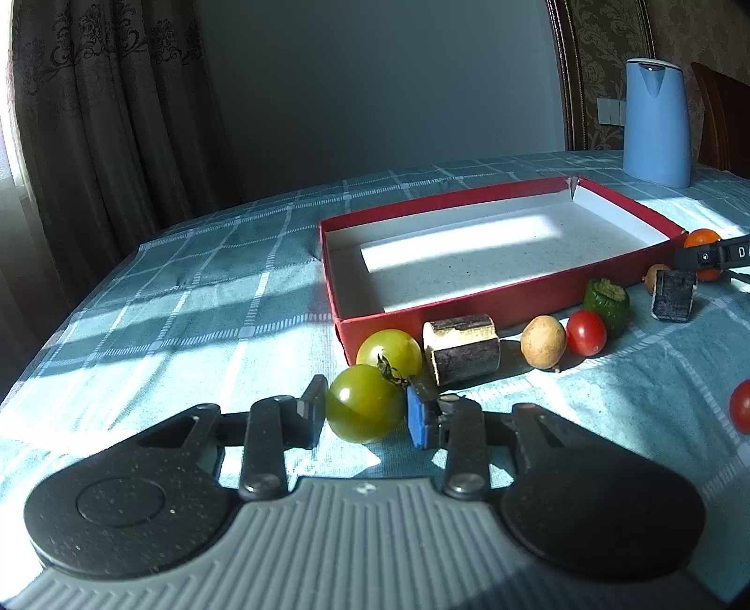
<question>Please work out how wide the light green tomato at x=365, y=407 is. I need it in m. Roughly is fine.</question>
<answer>approximately 0.03 metres</answer>
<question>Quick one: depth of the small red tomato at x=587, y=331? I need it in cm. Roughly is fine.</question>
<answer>approximately 17 centimetres</answer>
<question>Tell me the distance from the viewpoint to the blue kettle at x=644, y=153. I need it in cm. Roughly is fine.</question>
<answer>approximately 43 centimetres</answer>
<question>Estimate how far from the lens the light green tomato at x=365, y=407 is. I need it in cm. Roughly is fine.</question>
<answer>approximately 13 centimetres</answer>
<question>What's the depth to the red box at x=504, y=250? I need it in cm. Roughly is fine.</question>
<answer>approximately 30 centimetres</answer>
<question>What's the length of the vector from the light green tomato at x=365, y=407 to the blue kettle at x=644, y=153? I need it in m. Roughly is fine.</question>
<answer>approximately 0.65 metres</answer>
